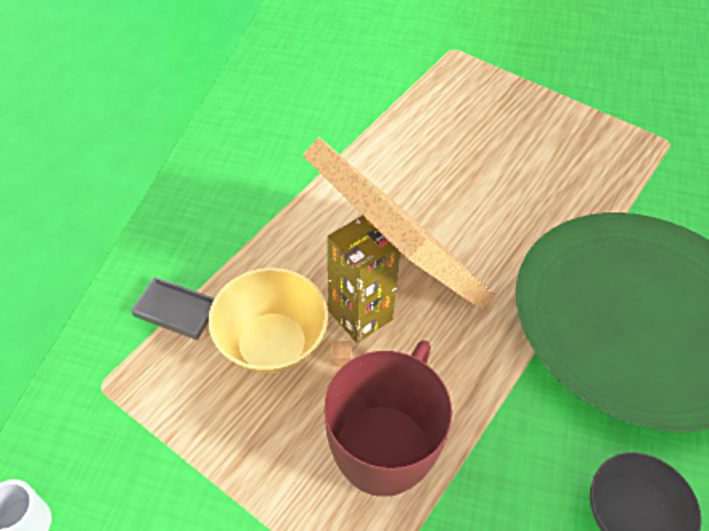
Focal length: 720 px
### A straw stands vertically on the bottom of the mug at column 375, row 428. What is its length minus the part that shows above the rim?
8.3 cm.

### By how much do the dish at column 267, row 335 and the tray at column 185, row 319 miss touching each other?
2.6 cm.

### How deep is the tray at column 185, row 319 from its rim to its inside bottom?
0.8 cm.

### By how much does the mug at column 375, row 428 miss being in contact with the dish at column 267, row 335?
4.5 cm.

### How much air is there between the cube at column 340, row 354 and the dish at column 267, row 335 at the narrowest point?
1.5 cm.

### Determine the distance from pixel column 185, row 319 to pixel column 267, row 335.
8.3 cm.

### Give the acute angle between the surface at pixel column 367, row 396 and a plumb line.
11 degrees.

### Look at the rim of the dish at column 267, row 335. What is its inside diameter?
10.1 cm.

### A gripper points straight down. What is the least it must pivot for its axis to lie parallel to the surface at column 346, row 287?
0 degrees.

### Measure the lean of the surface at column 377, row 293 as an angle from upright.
0 degrees.

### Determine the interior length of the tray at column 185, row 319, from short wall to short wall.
6.7 cm.

